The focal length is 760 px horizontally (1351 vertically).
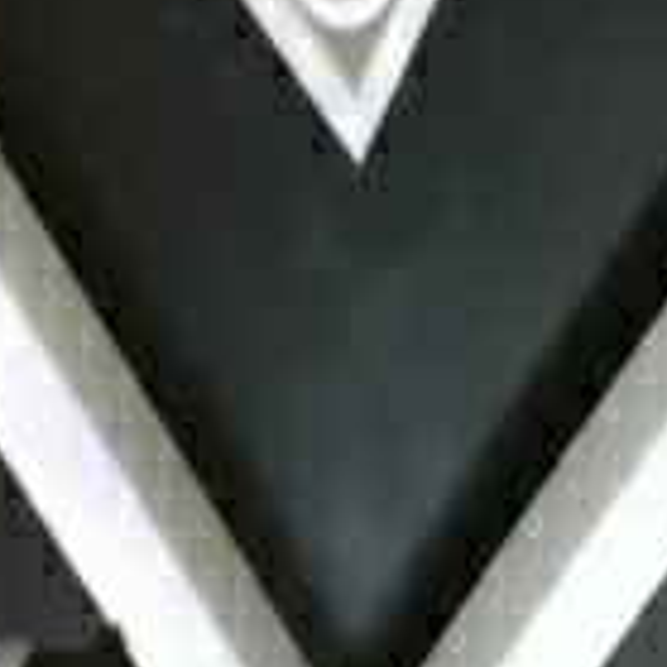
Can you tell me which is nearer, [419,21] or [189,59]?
[419,21]

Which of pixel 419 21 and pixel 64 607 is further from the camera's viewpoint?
pixel 64 607

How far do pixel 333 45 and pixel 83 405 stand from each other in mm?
84

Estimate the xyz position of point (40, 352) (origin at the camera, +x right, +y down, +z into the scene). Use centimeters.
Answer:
(-7.3, 0.3, 19.9)

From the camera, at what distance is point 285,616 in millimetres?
240

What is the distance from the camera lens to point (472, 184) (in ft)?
0.71

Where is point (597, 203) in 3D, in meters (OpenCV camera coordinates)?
(0.077, -0.021, 0.216)

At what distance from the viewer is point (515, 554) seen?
0.737 ft

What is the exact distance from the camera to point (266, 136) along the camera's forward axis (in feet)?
0.71

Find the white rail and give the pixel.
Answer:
[141,491]

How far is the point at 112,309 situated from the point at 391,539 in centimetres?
9.1

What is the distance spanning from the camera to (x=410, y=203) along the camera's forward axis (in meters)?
0.22

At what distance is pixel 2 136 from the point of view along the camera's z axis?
217 mm

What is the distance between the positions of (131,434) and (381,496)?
7.3 cm

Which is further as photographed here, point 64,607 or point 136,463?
point 64,607

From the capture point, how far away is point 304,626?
241 millimetres

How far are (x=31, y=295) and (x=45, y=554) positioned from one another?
0.06m

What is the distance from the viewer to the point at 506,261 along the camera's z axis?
0.721ft
